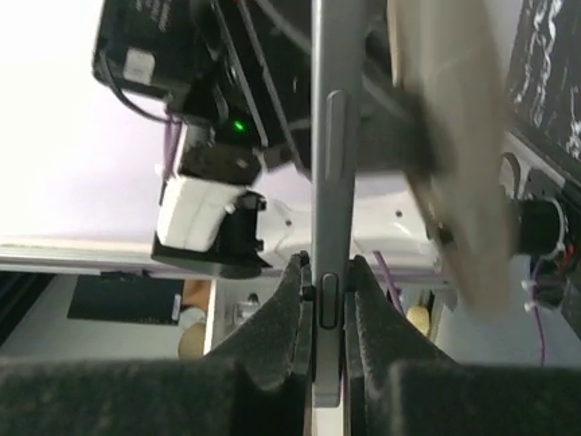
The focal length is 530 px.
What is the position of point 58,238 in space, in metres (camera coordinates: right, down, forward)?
(-0.385, 0.034, 0.917)

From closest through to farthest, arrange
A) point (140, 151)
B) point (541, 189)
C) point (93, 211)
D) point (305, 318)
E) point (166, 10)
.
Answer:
1. point (305, 318)
2. point (166, 10)
3. point (541, 189)
4. point (140, 151)
5. point (93, 211)

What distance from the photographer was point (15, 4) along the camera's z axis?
73.4 centimetres

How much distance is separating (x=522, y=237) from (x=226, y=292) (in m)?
0.663

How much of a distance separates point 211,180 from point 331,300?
297 mm

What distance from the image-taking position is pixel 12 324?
3585 millimetres

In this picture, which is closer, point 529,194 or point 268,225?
point 268,225

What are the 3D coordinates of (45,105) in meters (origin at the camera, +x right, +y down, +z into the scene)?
(-0.362, -0.167, 0.805)

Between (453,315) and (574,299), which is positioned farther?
(453,315)

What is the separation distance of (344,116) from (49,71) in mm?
801

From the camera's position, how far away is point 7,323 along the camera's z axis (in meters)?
3.542

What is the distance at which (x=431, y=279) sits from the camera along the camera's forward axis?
36.03 inches

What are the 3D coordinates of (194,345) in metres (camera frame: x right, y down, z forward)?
(-0.569, 0.759, 3.259)

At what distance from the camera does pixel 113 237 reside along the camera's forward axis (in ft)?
2.998

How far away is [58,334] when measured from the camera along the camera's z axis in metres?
3.587

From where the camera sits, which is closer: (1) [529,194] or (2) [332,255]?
(2) [332,255]

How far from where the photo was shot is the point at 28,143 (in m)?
0.835

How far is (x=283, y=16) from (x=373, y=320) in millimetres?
130

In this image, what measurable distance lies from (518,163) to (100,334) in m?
3.406

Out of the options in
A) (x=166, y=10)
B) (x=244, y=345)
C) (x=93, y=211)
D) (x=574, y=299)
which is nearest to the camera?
(x=244, y=345)

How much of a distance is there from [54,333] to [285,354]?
12.794 feet

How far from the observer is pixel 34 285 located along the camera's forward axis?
3792mm

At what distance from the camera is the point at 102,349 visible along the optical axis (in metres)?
3.509
